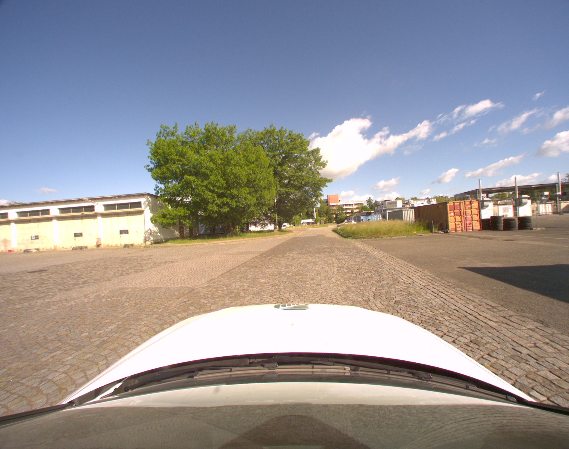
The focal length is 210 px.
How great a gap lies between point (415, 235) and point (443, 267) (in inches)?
484

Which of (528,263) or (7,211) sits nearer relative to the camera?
(528,263)

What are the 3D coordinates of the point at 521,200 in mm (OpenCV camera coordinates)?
(52790, -5097, 48326)

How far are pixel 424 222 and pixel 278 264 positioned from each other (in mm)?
16912

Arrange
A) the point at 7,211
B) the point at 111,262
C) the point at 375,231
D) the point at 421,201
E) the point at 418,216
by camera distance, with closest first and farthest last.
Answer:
the point at 111,262, the point at 375,231, the point at 418,216, the point at 7,211, the point at 421,201

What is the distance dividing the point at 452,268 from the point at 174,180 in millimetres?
26720

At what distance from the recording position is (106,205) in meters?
24.1

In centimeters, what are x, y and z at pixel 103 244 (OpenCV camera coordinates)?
(-2095, 243, 2415)

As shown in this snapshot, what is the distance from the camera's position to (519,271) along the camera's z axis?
17.3 ft

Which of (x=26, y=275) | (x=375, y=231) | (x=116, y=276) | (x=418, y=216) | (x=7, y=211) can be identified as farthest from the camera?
(x=7, y=211)

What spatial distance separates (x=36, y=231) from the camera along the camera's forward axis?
25531mm

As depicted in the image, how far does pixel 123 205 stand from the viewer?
78.0ft

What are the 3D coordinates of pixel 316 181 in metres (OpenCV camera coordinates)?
(4.15, -6.05, 31.41)

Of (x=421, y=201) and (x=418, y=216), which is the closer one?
(x=418, y=216)

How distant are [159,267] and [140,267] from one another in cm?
122

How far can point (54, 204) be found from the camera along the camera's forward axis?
24.9 m

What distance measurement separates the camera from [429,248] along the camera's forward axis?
32.3 ft

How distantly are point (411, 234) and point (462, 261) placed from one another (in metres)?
11.4

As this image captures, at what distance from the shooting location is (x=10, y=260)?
17644 mm

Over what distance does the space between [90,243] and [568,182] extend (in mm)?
88257

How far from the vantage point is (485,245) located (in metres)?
9.58

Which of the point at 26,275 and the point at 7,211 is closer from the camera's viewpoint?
the point at 26,275

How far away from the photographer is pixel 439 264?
6.58 metres
